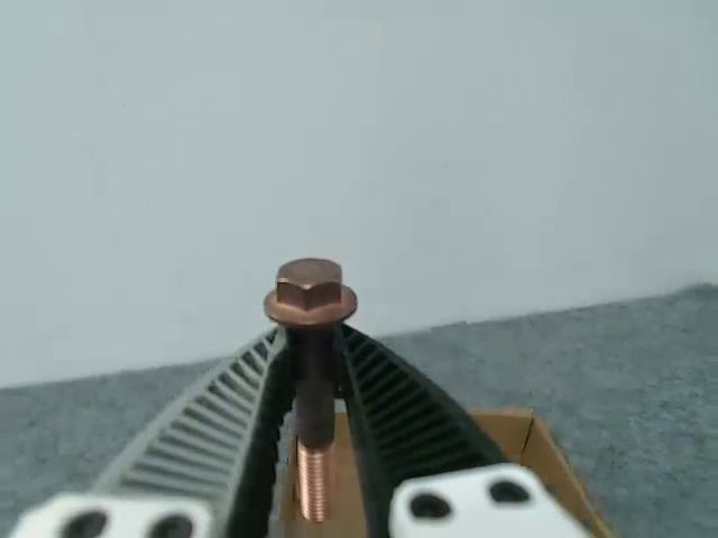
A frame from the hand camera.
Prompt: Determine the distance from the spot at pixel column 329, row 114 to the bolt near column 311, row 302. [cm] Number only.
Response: 33.0

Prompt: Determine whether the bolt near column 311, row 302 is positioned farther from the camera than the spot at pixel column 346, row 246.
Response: no

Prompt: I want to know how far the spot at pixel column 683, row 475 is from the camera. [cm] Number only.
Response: 33.3

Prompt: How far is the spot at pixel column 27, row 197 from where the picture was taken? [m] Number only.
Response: 0.353

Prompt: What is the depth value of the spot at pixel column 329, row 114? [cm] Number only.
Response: 41.0

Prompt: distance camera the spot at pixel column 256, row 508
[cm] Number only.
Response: 8.4

